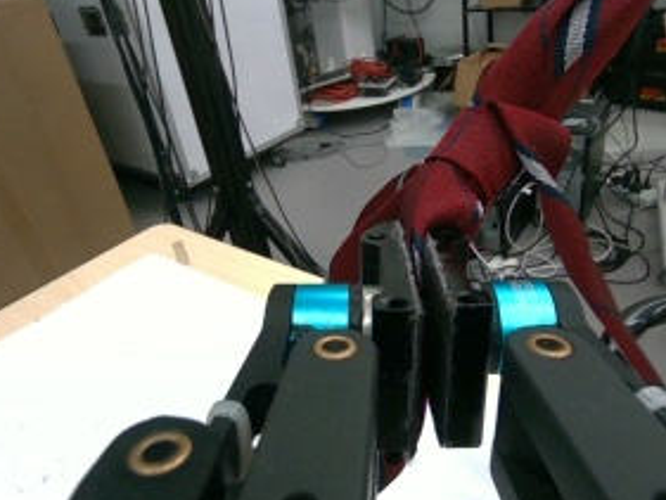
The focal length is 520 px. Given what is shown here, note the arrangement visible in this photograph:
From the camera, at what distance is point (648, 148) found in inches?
79.19

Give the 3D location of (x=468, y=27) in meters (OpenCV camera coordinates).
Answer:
(0.779, -1.281, 2.907)

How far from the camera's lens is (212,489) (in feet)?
0.169

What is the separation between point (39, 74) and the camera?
1.638 meters

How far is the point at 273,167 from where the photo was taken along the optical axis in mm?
2439

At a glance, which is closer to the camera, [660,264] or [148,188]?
[660,264]

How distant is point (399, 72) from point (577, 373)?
115.65 inches

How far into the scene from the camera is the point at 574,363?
0.063 metres

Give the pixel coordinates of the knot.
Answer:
(489, 140)

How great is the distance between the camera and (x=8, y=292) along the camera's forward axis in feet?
5.797

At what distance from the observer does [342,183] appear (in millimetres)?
2181

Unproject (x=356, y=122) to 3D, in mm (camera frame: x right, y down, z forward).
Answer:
(133, -697, 2798)

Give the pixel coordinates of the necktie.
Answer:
(551, 58)

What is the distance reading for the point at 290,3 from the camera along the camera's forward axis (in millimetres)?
2685

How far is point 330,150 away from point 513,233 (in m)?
1.176

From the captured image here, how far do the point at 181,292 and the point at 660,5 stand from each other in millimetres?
1374

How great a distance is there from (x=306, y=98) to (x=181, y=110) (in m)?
1.120

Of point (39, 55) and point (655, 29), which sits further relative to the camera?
point (655, 29)

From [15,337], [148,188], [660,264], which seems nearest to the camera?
[15,337]
